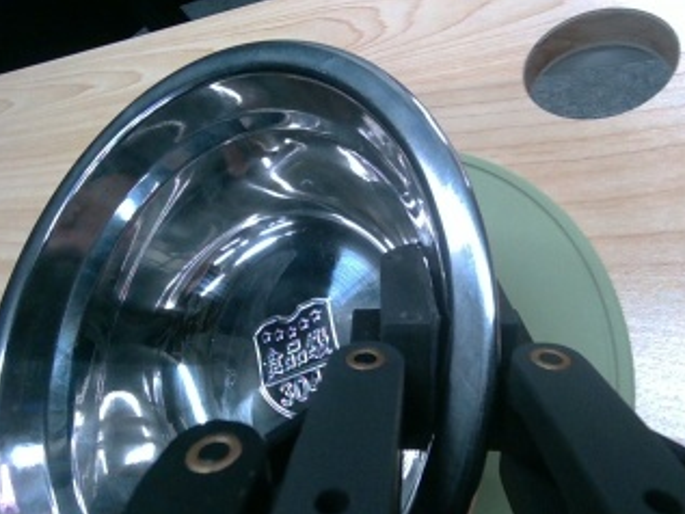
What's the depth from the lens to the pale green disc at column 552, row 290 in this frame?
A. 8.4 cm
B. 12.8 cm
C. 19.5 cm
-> B. 12.8 cm
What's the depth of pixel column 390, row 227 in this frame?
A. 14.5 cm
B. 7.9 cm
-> A. 14.5 cm
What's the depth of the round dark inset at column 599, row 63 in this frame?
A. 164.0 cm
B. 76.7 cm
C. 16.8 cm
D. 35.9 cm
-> C. 16.8 cm
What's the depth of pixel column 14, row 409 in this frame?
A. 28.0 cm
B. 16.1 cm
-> B. 16.1 cm
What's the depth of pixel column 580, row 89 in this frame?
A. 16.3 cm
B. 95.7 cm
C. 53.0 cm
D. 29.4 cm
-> A. 16.3 cm
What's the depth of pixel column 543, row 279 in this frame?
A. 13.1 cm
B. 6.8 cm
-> A. 13.1 cm
